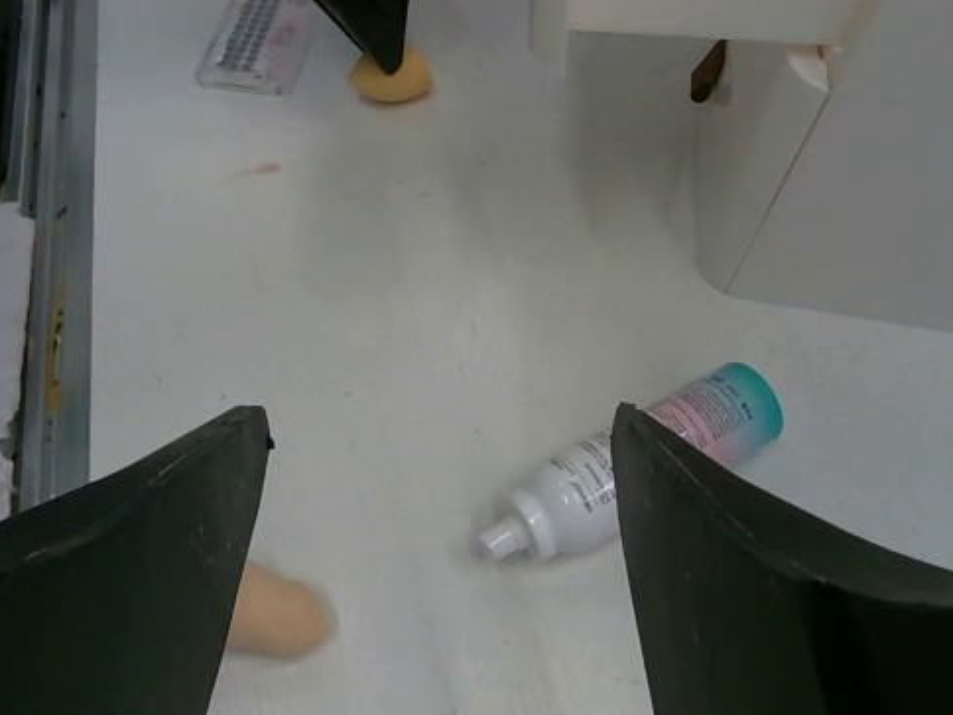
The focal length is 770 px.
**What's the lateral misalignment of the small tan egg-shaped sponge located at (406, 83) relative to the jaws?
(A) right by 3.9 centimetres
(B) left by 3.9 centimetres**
(B)

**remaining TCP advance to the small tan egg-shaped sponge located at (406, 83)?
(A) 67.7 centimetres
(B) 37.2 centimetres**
(B)

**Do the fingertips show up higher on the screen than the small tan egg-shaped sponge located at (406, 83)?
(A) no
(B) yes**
(A)

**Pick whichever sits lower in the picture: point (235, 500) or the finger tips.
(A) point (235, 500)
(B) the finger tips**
(A)

